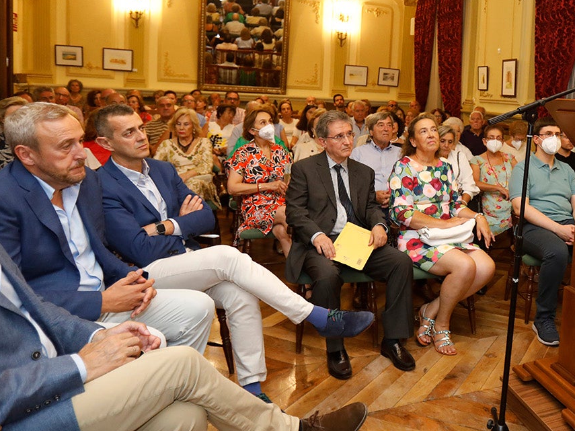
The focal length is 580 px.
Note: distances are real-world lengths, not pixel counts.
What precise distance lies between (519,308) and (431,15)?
280 inches

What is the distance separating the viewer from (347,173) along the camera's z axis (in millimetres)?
3552

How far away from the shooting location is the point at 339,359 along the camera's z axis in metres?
3.06

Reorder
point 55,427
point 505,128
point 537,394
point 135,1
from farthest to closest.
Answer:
point 135,1 → point 505,128 → point 537,394 → point 55,427

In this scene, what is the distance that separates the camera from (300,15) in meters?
10.4

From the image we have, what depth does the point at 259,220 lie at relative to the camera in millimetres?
4186

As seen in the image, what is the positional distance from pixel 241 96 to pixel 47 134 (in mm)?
8356

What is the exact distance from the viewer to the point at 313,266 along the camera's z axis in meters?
3.17

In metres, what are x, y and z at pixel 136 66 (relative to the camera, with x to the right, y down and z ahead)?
(-2.49, -2.49, 9.92)

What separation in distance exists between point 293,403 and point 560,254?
1.86 m

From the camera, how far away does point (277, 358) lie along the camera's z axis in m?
3.26

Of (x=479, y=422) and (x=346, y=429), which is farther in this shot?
(x=479, y=422)

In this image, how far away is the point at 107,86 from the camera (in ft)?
32.3

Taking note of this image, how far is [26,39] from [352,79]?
17.8 ft

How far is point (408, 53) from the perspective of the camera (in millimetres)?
10911

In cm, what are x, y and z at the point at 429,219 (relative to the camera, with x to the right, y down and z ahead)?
(86, 2, 343)

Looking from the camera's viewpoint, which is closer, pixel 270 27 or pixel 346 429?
pixel 346 429

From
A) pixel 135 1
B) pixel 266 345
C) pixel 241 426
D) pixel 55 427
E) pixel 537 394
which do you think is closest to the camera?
pixel 55 427

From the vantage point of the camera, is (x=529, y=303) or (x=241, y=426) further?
(x=529, y=303)

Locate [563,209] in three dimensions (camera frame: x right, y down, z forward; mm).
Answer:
(1884, -40, 3751)

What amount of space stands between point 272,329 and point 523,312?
177 cm

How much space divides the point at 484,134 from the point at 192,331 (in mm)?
3311

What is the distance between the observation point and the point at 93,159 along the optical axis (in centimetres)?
427
